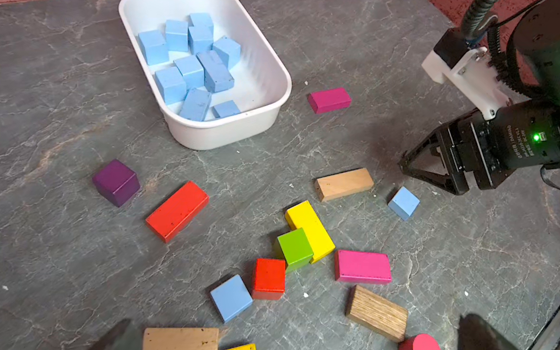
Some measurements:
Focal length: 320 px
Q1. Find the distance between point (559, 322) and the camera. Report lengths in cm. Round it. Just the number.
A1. 38

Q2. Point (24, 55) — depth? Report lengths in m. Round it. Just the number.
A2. 0.43

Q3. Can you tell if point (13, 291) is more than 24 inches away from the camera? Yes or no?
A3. No.

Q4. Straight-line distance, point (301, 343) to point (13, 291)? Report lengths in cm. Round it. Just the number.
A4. 26

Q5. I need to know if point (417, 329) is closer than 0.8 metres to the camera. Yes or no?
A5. Yes.

